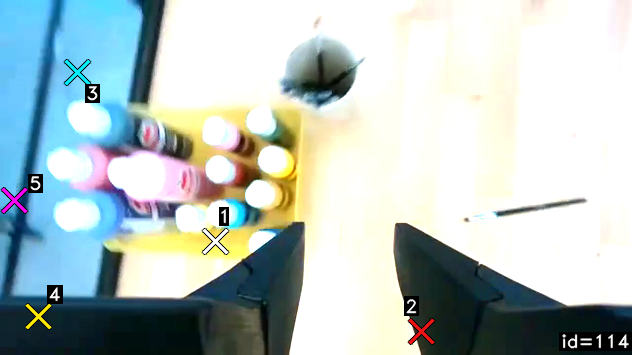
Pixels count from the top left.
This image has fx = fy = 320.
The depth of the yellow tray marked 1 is 445 mm.
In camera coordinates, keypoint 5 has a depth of 1507 mm.
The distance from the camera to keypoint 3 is 1520 mm.
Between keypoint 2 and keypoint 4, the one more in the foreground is keypoint 4.
